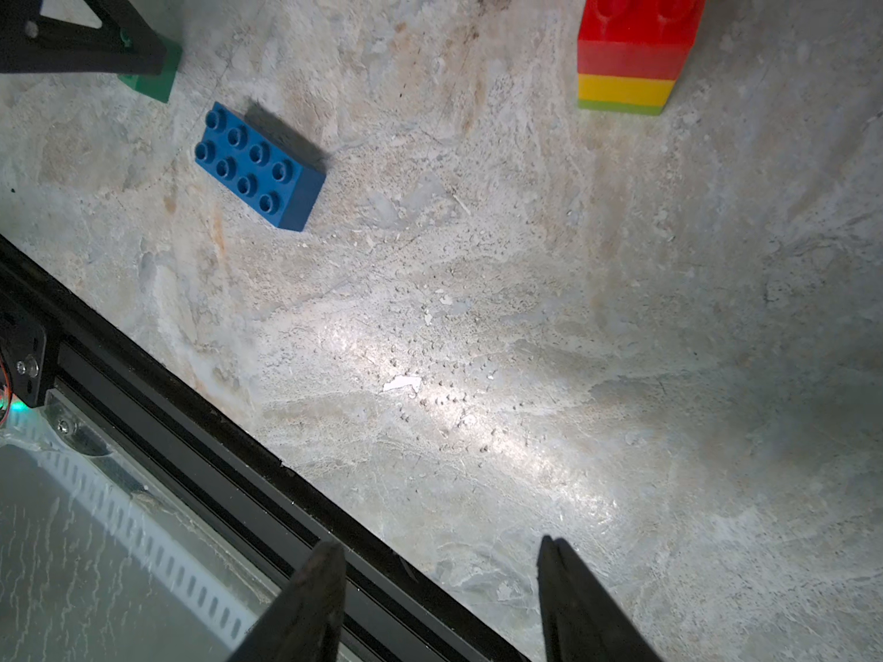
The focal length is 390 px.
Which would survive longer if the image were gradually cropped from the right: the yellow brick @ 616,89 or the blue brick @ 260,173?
the blue brick
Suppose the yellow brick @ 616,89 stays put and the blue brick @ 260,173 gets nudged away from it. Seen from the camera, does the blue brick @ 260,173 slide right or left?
left
